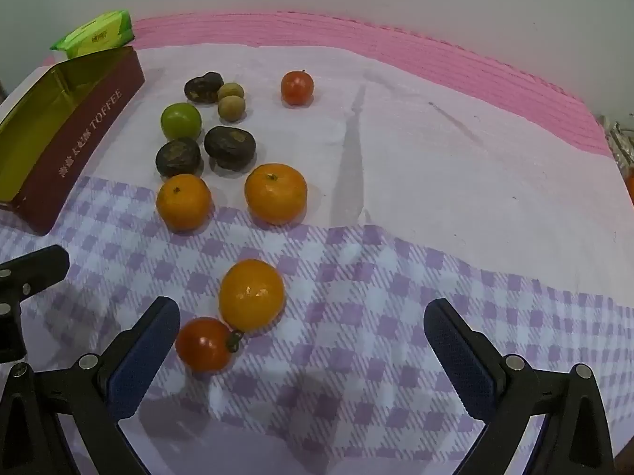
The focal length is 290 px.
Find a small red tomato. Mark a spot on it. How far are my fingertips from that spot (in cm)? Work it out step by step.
Where the fingertips would meet: pixel (303, 296), depth ~ 12.9 cm
Small red tomato: pixel (298, 84), depth ~ 24.9 cm
Ahead = object depth - fingertip depth = 24.9 - 12.9 = 12.0 cm
Right of the fingertips ~ -0.4 cm
Down from the fingertips ~ -15.9 cm
Total distance = sqrt(ahead**2 + right**2 + down**2) = sqrt(12.0**2 + (-0.4)**2 + (-15.9)**2) = 19.9 cm
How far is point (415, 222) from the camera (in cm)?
20.0
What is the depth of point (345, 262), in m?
0.178
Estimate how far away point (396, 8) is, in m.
0.361
